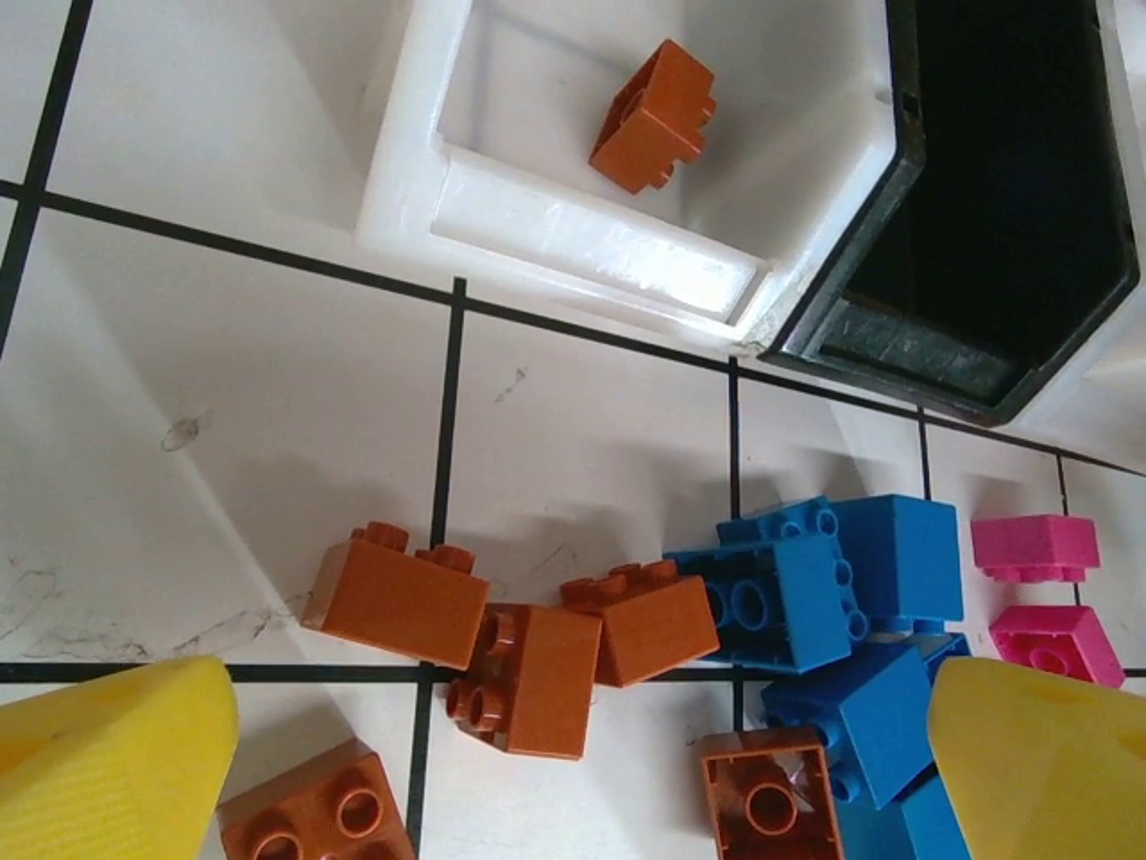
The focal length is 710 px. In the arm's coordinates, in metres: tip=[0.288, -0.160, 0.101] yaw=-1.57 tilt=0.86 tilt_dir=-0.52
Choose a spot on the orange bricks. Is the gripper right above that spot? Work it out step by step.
Orange bricks: pixel (520, 672)
Going straight down, the gripper lands at: (429, 666)
Gap right in the image ≈ 0.021 m
Gap up in the image ≈ -0.002 m
Image right, in the arm's axes = (cos(yaw), sin(yaw)) = (cos(-1.57), sin(-1.57)) = (0.001, -1.000)
Image up, in the arm's axes = (-sin(yaw), cos(yaw)) = (1.000, 0.001)
Move = gap right × image right + gap up × image up = 0.021 × (0.001, -1.000) + (-0.002) × (1.000, 0.001) = (-0.002, -0.021) m
Goal = tip + move = (0.288, -0.160) + (-0.002, -0.021) = (0.286, -0.181) m
Distance to move = √((-0.002)² + (-0.021)²) = 0.021 m
Lined up (within 0.02 m)? 0.021 ≥ 0.02, so no
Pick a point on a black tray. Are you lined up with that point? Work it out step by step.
Black tray: pixel (896, 359)
Going straight down, the gripper lands at: (429, 666)
Gap right in the image ≈ 0.152 m
Gap up in the image ≈ 0.092 m
Image right, in the arm's axes = (cos(yaw), sin(yaw)) = (cos(-1.57), sin(-1.57)) = (0.001, -1.000)
Image up, in the arm's axes = (-sin(yaw), cos(yaw)) = (1.000, 0.001)
Move = gap right × image right + gap up × image up = 0.152 × (0.001, -1.000) + 0.092 × (1.000, 0.001) = (0.092, -0.152) m
Goal = tip + move = (0.288, -0.160) + (0.092, -0.152) = (0.380, -0.312) m
Distance to move = √(0.092² + (-0.152)²) = 0.178 m
Lined up (within 0.02 m)? 0.178 ≥ 0.02, so no
